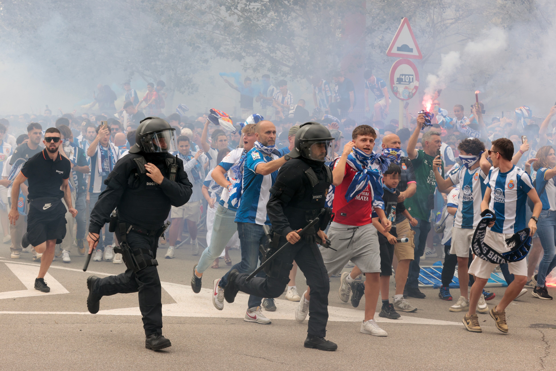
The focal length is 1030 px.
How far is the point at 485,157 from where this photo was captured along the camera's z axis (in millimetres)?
11836

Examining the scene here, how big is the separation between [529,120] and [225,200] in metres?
21.0

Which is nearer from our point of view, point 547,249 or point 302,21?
point 547,249

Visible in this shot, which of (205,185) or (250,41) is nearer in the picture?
(205,185)

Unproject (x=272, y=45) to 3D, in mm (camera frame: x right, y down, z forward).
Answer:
(-221, -5309, 38937)

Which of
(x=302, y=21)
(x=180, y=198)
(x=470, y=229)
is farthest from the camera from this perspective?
(x=302, y=21)

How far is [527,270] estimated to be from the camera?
36.0 feet

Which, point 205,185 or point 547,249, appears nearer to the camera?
point 547,249

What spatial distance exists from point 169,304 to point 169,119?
16701 millimetres

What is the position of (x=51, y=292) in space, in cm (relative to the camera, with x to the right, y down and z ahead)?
(-259, 123, 1177)

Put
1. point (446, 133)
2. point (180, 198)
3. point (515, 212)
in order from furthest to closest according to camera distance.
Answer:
1. point (446, 133)
2. point (515, 212)
3. point (180, 198)

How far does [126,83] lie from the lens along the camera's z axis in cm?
3947

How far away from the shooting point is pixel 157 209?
8.25 m

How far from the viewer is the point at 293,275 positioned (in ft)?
42.5

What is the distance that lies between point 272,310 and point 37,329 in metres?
3.53

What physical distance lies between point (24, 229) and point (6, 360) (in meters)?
11.2

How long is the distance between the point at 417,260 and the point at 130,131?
18.6ft

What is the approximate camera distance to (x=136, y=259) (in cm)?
790

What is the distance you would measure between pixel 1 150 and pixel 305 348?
15504mm

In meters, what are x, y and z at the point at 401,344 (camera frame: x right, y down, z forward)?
(1.07, 1.37, 8.90)

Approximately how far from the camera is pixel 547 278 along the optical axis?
15.2m

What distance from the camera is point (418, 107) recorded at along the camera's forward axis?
53406 mm

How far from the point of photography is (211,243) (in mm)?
11891
